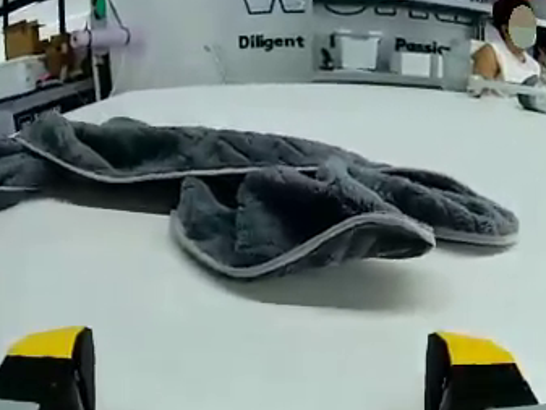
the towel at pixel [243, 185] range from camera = 24 centimetres.
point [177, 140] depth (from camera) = 27 centimetres.
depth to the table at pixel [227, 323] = 17 centimetres.
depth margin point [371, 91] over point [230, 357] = 77 centimetres.
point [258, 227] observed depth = 21 centimetres.
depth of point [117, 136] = 29 centimetres.
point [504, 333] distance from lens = 14 centimetres.
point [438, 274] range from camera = 20 centimetres.
